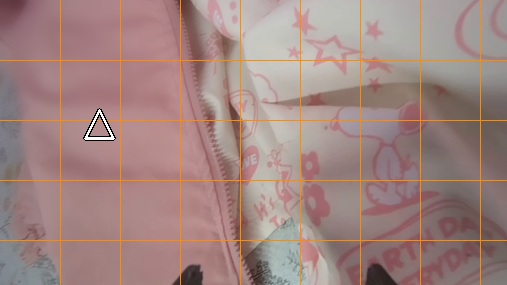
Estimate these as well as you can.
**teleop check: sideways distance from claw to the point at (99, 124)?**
Left: 15.4 centimeters.

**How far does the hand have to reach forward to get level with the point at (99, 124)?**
15.0 centimeters.

